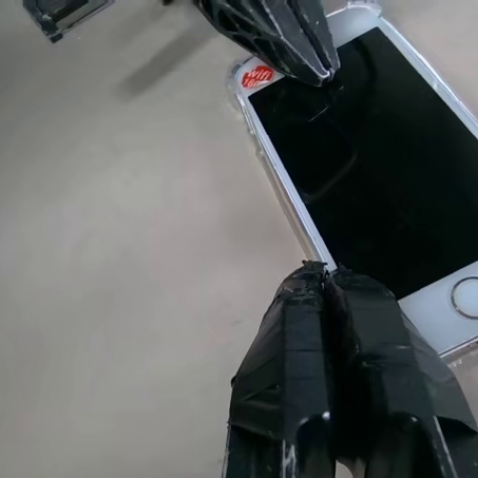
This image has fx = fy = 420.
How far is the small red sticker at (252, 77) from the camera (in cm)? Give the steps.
Physical span: about 1.2 cm
Opposite edges: (242, 82), (272, 70)
Span in pixels = sqrt((272 - 242)^2 + (82 - 70)^2) = 32 px
Depth = focal length * physical span / span in pixels = 420 * 1.2 / 32 = 15.8 cm
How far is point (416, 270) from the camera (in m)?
0.108
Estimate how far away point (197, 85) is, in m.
0.159
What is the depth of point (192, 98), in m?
0.157
